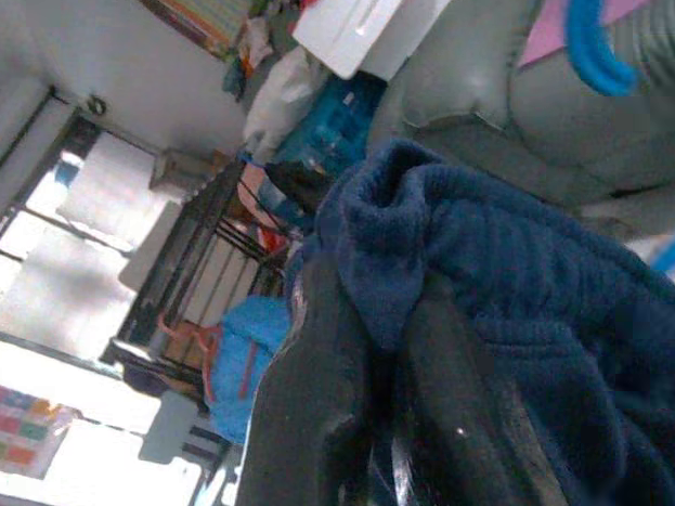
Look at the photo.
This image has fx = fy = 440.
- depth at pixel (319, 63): 127.4cm
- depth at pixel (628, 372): 11.6cm
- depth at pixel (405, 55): 113.2cm
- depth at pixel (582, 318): 11.0cm
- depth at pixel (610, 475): 9.8cm
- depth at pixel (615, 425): 9.9cm
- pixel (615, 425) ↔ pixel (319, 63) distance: 132.0cm
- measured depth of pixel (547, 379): 9.7cm
